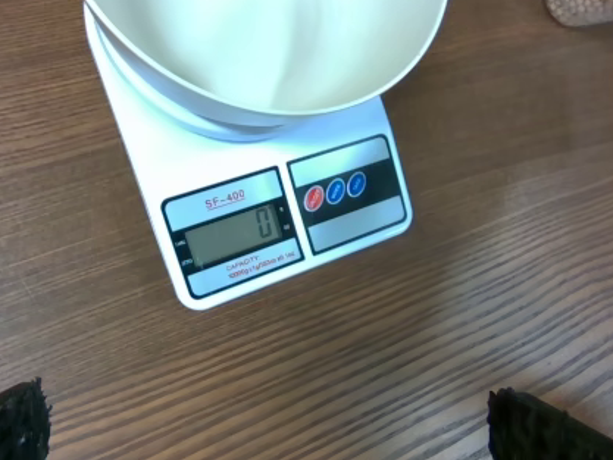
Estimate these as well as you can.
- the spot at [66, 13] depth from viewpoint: 25.5 centimeters.
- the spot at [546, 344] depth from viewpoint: 34.7 centimeters.
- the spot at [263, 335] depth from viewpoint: 27.4 centimeters.
